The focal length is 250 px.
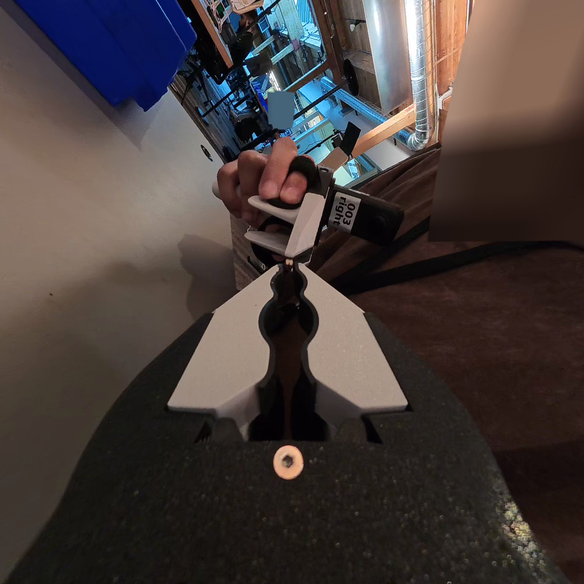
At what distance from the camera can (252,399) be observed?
68mm

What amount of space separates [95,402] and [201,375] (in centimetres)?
9.8

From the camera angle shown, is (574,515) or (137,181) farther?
(137,181)

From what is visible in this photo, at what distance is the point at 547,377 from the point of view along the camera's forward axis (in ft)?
0.569

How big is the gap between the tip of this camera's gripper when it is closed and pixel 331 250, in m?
0.246

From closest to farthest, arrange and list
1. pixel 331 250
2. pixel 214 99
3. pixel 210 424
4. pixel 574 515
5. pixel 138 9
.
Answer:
pixel 210 424
pixel 574 515
pixel 138 9
pixel 331 250
pixel 214 99

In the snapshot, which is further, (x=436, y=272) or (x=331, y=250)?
(x=331, y=250)

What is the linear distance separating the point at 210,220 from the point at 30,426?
308 mm

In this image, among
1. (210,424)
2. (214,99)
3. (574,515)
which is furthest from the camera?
(214,99)

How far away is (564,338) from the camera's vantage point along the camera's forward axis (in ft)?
0.613

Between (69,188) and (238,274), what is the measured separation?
214mm

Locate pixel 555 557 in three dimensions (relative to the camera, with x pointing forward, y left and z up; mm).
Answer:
(134, -144, -145)

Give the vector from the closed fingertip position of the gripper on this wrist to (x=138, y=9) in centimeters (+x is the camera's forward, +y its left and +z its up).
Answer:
(6.2, 13.4, 23.3)

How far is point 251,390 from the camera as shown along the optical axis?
6.8cm

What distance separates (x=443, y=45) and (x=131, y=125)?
4744 millimetres

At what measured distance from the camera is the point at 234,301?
0.103m

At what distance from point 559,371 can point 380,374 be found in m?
0.195

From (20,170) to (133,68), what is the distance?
178 millimetres

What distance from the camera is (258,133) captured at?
4.803 metres

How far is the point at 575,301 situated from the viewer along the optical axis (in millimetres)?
203

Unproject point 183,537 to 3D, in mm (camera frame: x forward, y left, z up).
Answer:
(41, 18, -40)

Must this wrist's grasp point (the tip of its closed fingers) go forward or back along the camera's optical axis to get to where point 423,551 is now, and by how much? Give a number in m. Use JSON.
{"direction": "back", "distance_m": 0.113}

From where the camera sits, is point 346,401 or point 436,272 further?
point 436,272

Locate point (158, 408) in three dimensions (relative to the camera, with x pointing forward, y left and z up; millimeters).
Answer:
(63, 34, -30)

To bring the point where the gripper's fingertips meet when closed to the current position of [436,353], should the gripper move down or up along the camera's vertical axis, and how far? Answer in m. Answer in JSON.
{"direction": "down", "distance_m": 0.069}

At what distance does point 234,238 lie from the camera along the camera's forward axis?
428 mm

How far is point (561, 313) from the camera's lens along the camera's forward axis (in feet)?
0.658
